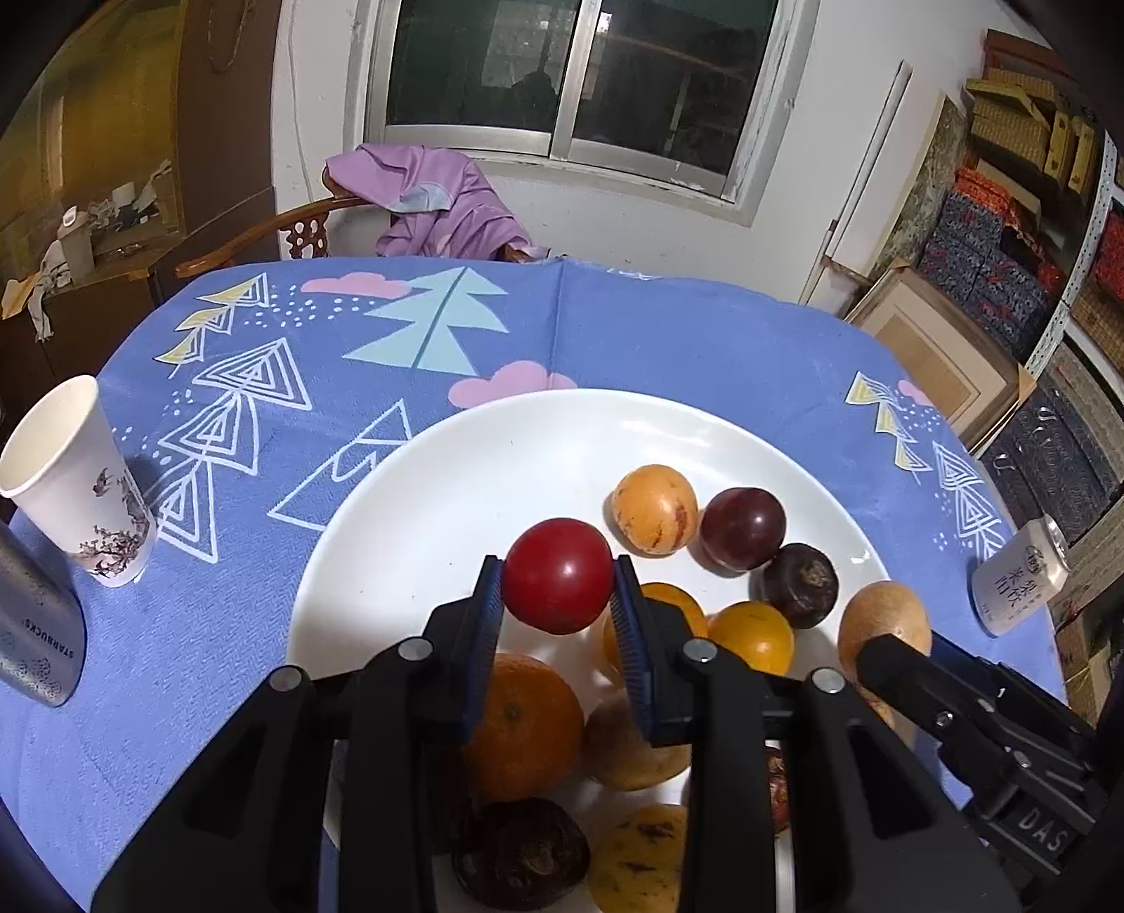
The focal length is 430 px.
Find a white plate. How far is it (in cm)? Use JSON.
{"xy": [456, 492], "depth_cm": 17.9}
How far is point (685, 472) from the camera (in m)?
0.214
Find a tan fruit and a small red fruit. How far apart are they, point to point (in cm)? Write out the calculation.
Tan fruit: at (881, 619), depth ≈ 10.3 cm
Small red fruit: at (557, 574), depth ≈ 10.5 cm
Gap in the image plane ≈ 10.7 cm
Depth gap = 10.5 - 10.3 = 0.2 cm
Total distance = sqrt(gap in the image plane^2 + depth gap^2) = sqrt(10.7^2 + 0.2^2) = 10.7 cm
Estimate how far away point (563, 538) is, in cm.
11.1
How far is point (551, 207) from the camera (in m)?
1.021
